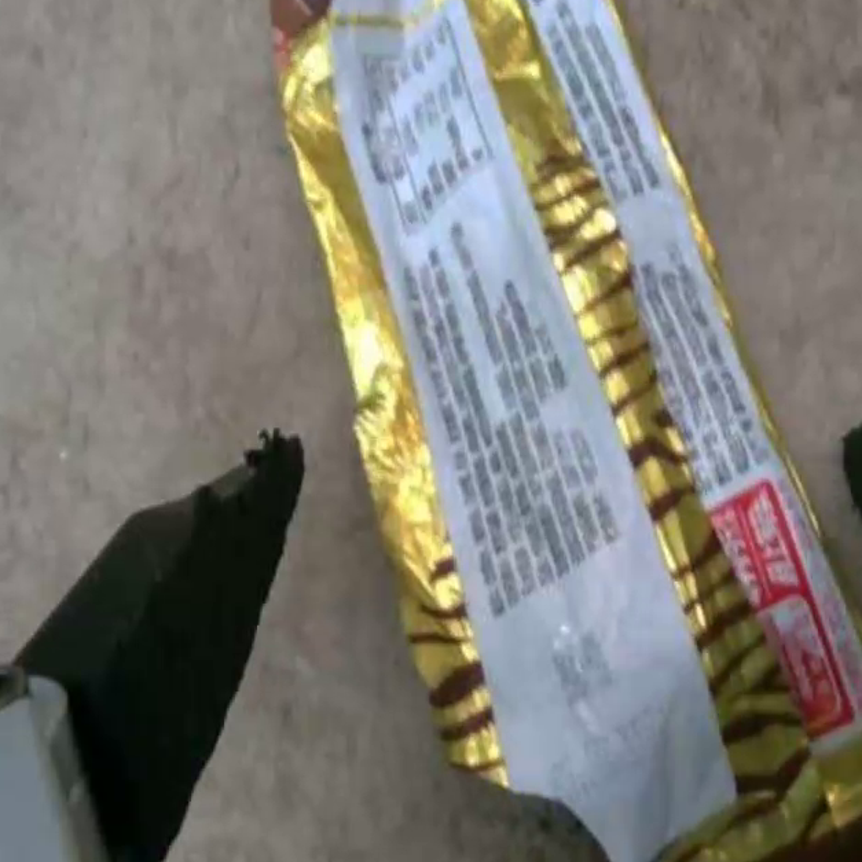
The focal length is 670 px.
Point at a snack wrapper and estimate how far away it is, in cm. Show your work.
Position in the image: (601, 661)
Opposite edges: (371, 491), (732, 344)
Size in the image = sqrt((732 - 371)^2 + (491 - 344)^2) = 390 px
Physical size ≈ 7.1 cm
Distance from the camera = focal length * physical size / size in the image = 670 * 7.1 / 390 = 12.2 cm
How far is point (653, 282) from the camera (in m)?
0.125
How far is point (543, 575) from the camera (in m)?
0.116
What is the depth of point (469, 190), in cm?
12.9
